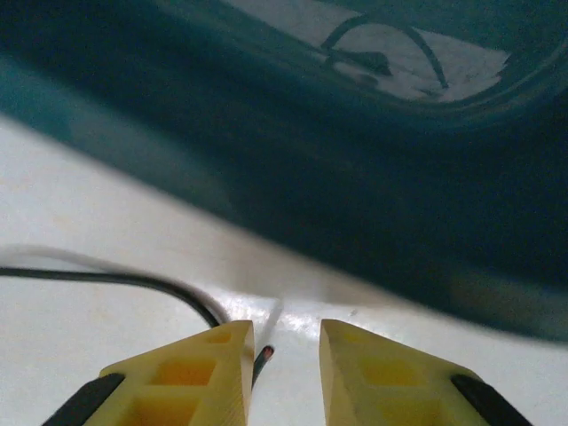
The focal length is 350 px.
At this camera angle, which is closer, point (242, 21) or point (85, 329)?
point (242, 21)

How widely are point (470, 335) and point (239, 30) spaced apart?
10.5 cm

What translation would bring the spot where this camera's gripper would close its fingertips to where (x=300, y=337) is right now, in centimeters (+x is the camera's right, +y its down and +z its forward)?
(0.4, 0.5, 1.4)

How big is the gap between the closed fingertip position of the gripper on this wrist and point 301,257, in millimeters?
22

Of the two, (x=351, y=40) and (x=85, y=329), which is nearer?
(x=351, y=40)

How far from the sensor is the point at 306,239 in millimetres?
99

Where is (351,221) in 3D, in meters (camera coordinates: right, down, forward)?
(0.019, 0.002, 0.096)

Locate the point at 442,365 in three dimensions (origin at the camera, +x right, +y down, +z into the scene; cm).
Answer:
(3.1, 3.0, 6.7)

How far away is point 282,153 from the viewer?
93mm

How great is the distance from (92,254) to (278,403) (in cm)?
7.7

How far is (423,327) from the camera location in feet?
0.34

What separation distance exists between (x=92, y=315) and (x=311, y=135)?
0.09 m

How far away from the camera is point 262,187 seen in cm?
9.6

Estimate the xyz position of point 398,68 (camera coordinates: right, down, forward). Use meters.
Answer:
(0.028, -0.035, 0.084)

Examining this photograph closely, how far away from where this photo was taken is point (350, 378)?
6.3 centimetres

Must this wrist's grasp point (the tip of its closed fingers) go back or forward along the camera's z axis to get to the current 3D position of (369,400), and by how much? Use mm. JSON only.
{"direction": "back", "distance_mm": 37}

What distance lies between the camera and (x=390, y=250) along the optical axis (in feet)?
0.32

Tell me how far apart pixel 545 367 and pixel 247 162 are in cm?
10.5

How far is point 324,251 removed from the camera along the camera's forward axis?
0.325ft

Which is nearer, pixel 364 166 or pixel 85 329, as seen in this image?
pixel 364 166

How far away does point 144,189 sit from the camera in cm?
10.0

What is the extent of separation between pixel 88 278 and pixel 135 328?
0.02 m

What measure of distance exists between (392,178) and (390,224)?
1.2 centimetres

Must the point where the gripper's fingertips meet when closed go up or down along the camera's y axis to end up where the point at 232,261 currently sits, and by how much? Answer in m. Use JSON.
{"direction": "up", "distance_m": 0.019}

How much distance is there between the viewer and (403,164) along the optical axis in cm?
9.0
